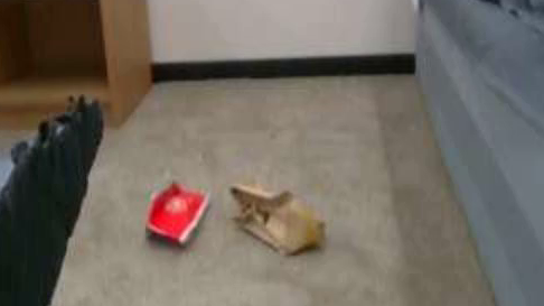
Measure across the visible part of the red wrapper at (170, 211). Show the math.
True size ≈ 9.2 cm
Endpoints: (150, 204), (199, 222)
Size in the image = √((199 - 150)² + (222 - 204)²) = 52 px
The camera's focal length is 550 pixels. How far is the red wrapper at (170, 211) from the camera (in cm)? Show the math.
Depth = focal length · true size / size in the image = 550 · 9.2 / 52 = 97.3 cm
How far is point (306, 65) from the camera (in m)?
1.682
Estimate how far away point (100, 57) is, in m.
1.678
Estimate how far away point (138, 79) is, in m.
1.589
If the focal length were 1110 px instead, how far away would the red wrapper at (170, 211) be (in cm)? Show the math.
Depth = focal length · true size / size in the image = 1110 · 9.2 / 52 = 196.4 cm
